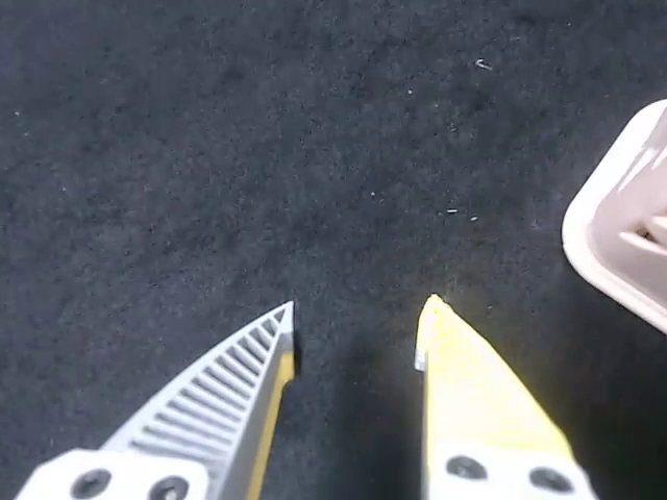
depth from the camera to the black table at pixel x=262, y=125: 17 centimeters
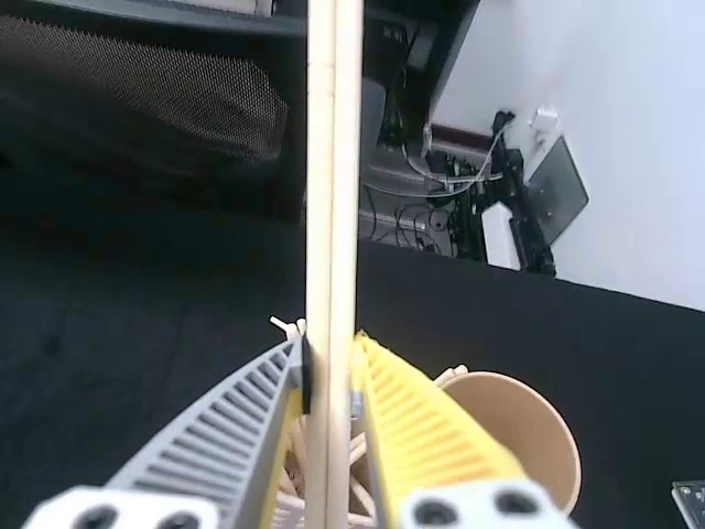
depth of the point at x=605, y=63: 136 centimeters
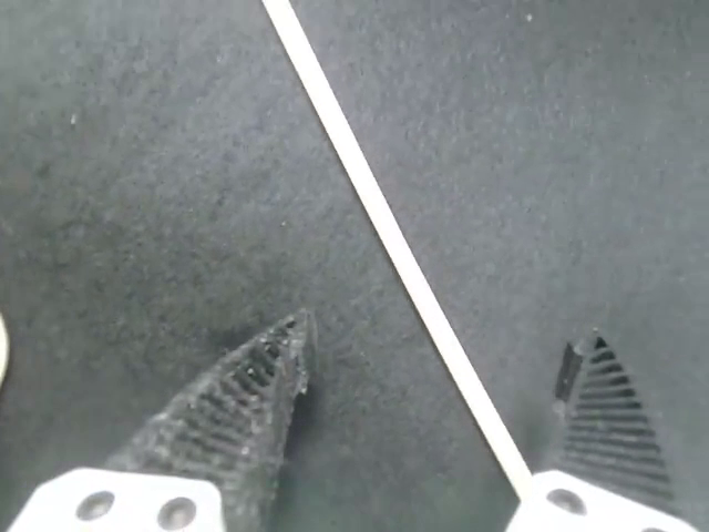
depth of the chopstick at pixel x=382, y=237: 15 centimeters
